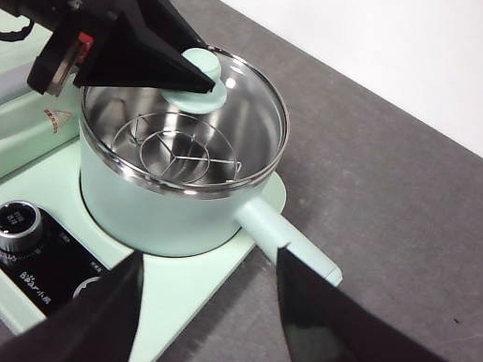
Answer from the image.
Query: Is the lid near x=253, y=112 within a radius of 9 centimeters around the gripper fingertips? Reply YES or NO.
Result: NO
